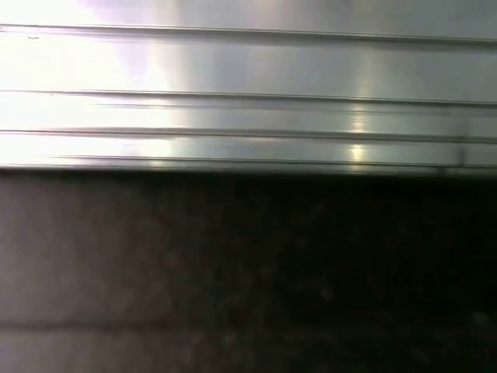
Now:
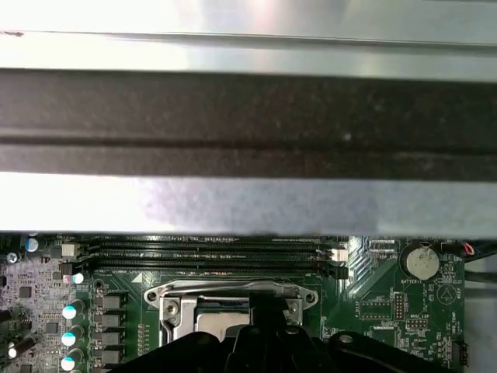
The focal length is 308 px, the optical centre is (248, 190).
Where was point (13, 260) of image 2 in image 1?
out of view
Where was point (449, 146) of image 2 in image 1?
moved
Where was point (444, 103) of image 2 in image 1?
moved
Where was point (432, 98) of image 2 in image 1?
moved
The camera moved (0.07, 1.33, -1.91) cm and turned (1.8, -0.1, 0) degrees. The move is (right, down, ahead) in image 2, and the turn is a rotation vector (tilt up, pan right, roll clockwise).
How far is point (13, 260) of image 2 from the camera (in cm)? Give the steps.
In image 1: out of view, so can't triangulate
Depth by eye ≈ 17.8 cm
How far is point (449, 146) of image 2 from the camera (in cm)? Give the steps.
In image 1: it moved, so can't triangulate
Depth by eye ≈ 3.6 cm
